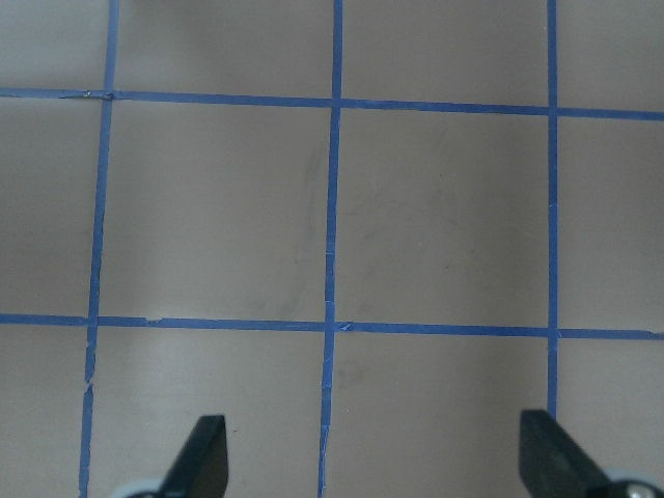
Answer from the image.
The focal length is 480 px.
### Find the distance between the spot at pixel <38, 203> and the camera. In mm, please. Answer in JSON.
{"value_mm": 499}

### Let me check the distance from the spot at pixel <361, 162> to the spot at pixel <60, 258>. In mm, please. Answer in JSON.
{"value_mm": 328}

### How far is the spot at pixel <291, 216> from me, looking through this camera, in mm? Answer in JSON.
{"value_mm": 506}

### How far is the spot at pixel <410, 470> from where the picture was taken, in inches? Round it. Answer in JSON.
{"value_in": 20}

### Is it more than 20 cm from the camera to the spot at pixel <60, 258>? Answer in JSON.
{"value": true}

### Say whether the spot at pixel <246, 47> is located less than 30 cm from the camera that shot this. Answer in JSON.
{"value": false}

